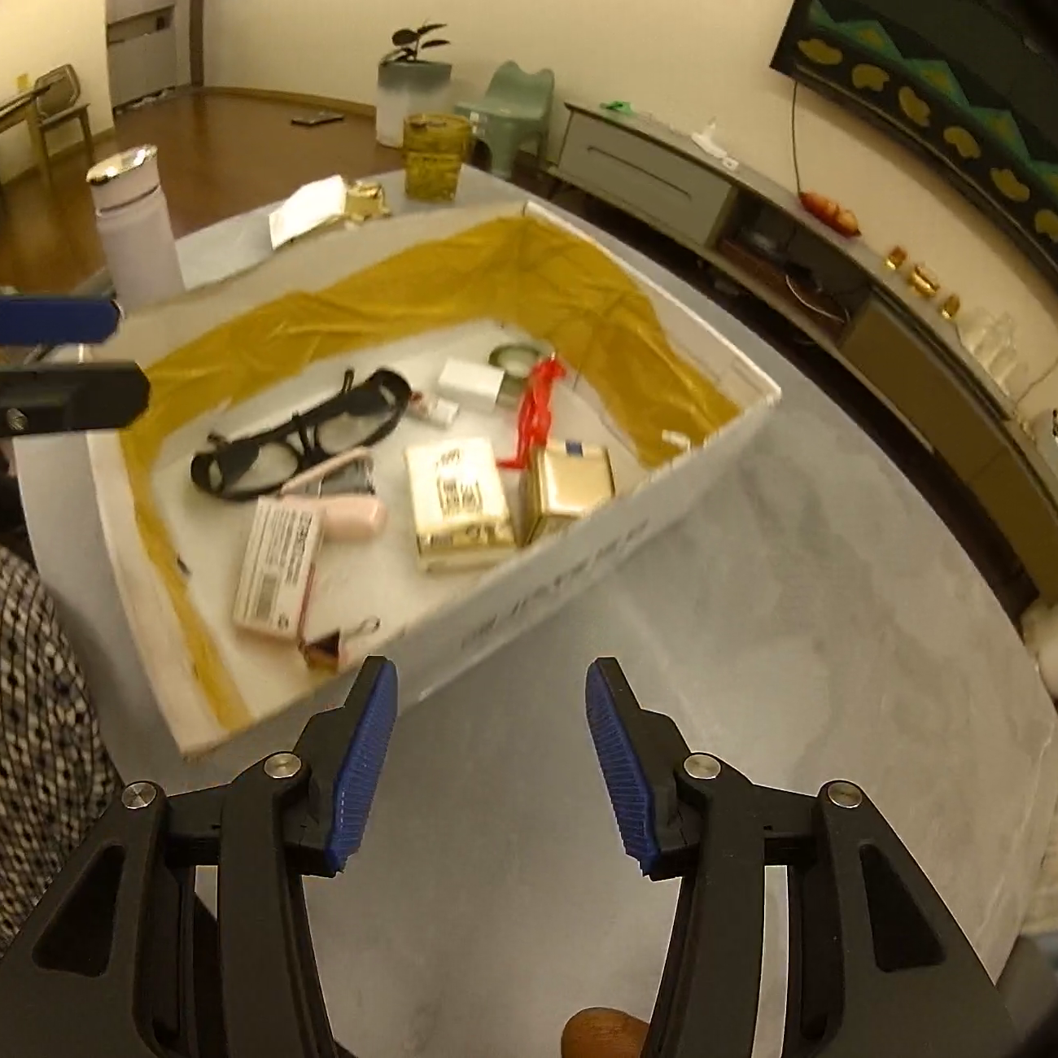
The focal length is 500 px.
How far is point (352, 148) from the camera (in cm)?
176.5
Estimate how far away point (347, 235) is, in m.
0.248
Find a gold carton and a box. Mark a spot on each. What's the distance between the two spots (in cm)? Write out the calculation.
Gold carton: pixel (458, 497), depth ≈ 27.7 cm
Box: pixel (408, 291), depth ≈ 31.4 cm
Gap across the image ≈ 15.2 cm
Depth gap = 31.4 - 27.7 = 3.7 cm
Straight-line distance = √(gap across the image² + depth gap²) = √(15.2² + 3.7²) = 15.6 cm
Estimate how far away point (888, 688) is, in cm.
28.6
